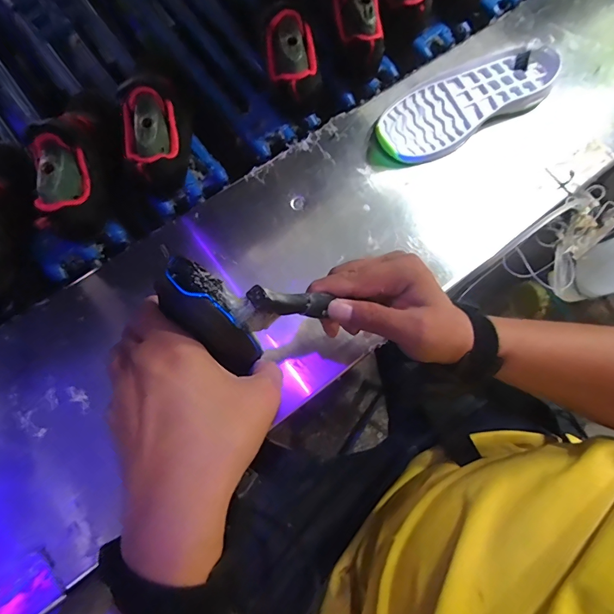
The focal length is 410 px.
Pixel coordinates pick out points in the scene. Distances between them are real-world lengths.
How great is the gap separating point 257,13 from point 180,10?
0.103 m

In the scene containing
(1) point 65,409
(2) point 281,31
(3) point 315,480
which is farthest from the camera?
(3) point 315,480

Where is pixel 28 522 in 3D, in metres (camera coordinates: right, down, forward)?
(-0.246, 0.190, 0.359)

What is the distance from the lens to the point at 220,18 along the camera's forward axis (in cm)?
55.6

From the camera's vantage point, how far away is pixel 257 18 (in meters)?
0.554

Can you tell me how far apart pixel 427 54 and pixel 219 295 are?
20.89 inches

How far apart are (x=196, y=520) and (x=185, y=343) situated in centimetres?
9.2

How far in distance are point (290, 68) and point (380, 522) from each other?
0.503 meters

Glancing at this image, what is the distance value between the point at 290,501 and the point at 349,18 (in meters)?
0.574

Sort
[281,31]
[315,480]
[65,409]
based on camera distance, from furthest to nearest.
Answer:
[315,480] → [281,31] → [65,409]

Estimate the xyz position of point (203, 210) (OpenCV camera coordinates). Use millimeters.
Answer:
(-114, -106, 444)

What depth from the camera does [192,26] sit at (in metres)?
0.542

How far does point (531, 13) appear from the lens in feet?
1.763

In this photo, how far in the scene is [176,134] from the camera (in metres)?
0.433

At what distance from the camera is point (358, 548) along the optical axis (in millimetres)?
430

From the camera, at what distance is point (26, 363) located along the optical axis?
39.2 centimetres

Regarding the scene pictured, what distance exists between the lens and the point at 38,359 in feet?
1.293

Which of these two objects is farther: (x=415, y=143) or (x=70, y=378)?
(x=415, y=143)

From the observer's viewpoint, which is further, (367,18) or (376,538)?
(367,18)

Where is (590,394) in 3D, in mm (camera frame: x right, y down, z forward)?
(229, 70, 330)

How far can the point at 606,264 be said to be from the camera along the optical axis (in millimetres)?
510

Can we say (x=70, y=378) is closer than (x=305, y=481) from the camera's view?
Yes

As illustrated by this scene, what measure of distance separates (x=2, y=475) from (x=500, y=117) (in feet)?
2.126
